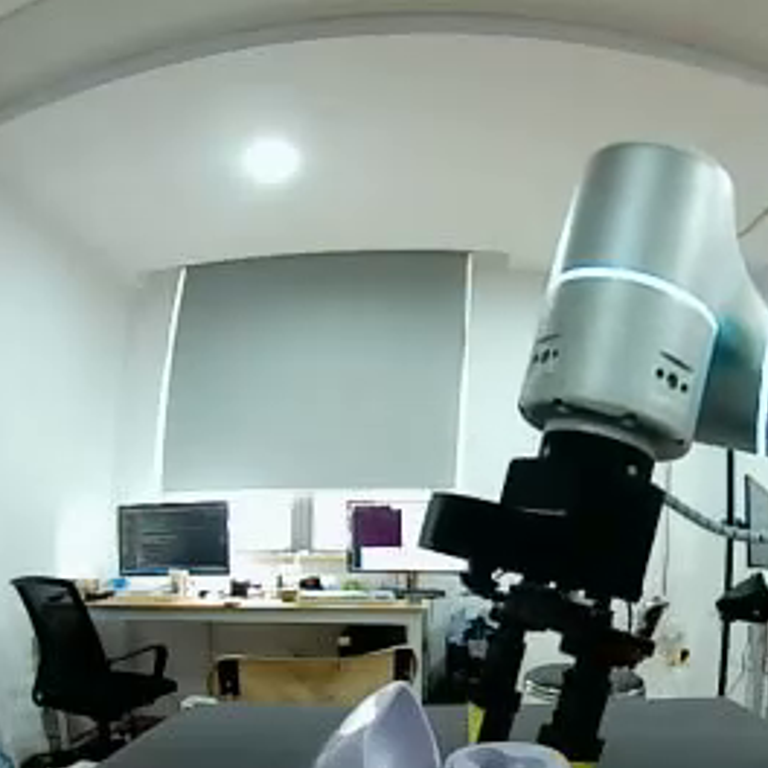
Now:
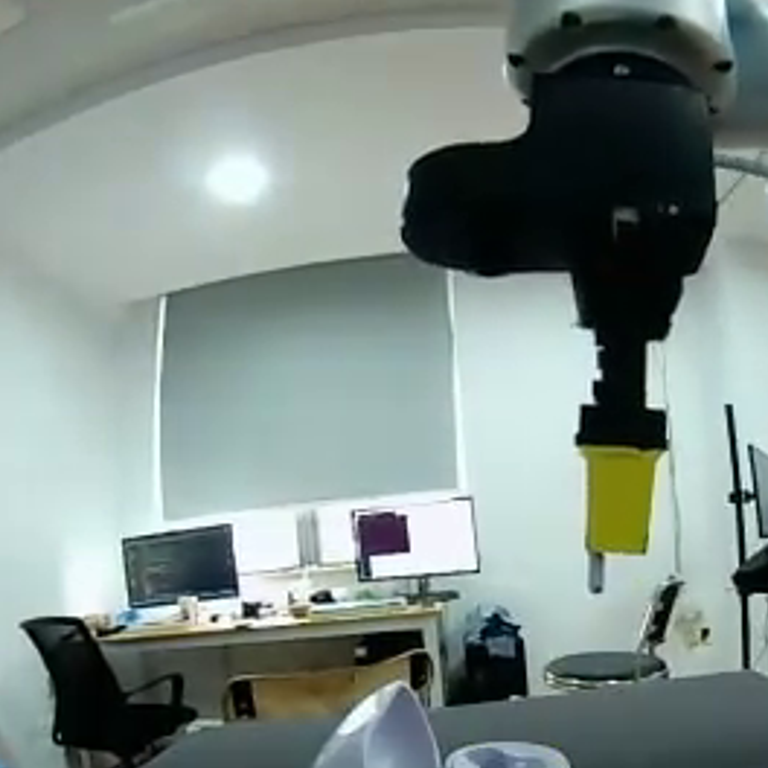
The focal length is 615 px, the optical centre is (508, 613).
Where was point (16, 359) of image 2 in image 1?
[32, 315]
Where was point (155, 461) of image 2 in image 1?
[159, 431]
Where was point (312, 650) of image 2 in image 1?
[297, 634]
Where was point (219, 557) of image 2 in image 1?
[213, 533]
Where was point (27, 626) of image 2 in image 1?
[18, 584]
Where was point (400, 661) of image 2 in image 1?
[385, 655]
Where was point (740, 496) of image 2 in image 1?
[731, 524]
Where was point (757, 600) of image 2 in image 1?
[739, 628]
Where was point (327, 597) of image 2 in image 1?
[316, 584]
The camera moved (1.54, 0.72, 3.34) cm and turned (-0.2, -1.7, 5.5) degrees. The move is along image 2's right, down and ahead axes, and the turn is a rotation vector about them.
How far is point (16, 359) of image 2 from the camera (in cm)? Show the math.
Same point in image 1: (32, 315)
Lens distortion: too large to triangulate
Depth by eye: about 183.6 cm
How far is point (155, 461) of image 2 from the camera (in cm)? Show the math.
Same point in image 1: (159, 431)
Lens distortion: too large to triangulate
Depth by eye: about 268.6 cm
